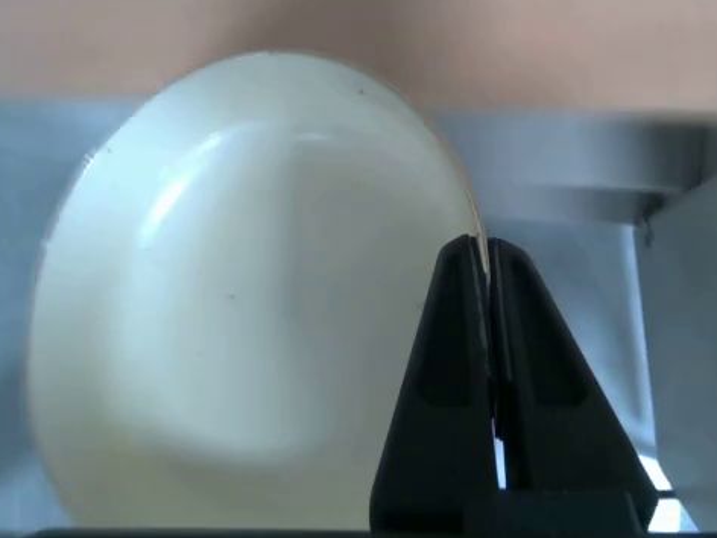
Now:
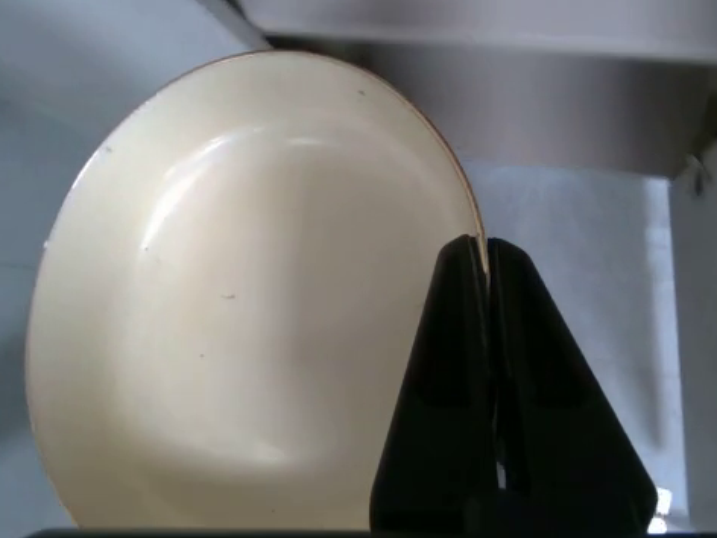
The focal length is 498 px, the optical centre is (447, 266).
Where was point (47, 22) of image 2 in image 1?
hidden
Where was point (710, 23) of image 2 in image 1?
[629, 172]
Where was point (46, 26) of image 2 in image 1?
hidden
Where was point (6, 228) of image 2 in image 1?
hidden
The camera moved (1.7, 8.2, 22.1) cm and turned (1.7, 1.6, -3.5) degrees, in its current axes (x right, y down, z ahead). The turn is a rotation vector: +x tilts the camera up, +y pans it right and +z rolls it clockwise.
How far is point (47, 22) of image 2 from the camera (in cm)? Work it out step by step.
Same point in image 1: hidden, so can't triangulate
Depth: about 36.4 cm
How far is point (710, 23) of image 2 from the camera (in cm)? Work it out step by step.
Same point in image 1: (629, 172)
Lens distortion: small
With the camera's turn undone = (629, 172) rotated by (-1.7, -1.6, 3.5) degrees = (617, 199)
Disparity in y = 199 - 23 = 176 px
Pixels from centre = 199 - 266 = -67 px
Depth = (focal length * move down - pixels from centre * move ahead) / disparity = (498 * 8.2 - (-67) * 22.1) / 176 = (4083.6 - (-1480.7)) / 176 = 5564.3 / 176 = 31.6 cm
